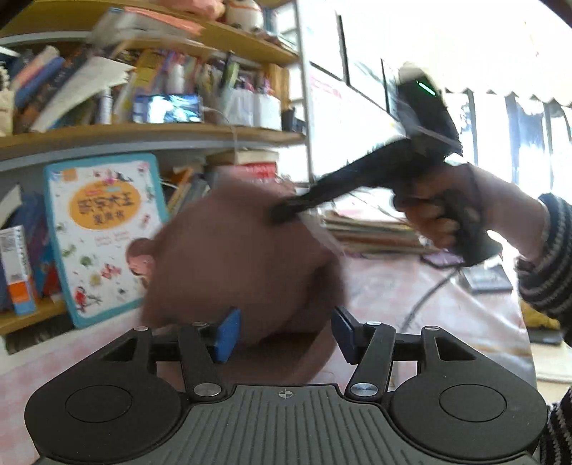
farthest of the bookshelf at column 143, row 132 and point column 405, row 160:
the bookshelf at column 143, row 132
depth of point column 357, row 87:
70.2 inches
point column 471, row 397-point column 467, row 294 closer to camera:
point column 471, row 397
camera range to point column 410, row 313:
13.7 inches
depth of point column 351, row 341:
3.9 inches
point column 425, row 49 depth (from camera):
95.8 inches
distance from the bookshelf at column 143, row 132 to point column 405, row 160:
18.6 inches
